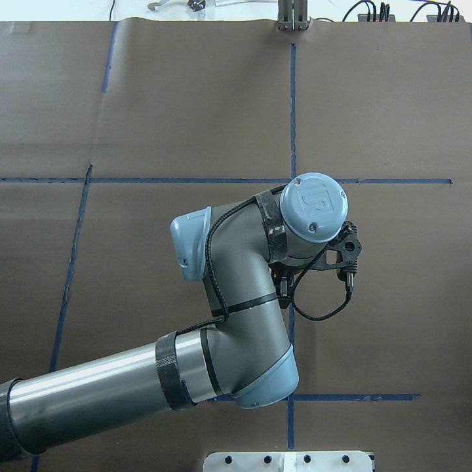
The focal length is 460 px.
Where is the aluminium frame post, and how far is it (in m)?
(292, 15), 0.992 m
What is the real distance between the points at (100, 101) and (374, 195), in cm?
60.4
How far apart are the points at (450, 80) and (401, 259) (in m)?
0.42
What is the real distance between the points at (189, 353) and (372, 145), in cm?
60.6
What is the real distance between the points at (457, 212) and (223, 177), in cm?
45.9
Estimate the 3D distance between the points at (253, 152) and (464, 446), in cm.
64.8
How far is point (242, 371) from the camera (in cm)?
47.9
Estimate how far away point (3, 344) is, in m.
0.79
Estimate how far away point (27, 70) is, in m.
0.98
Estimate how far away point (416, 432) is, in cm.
73.8
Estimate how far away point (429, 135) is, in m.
0.94
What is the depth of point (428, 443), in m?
0.73
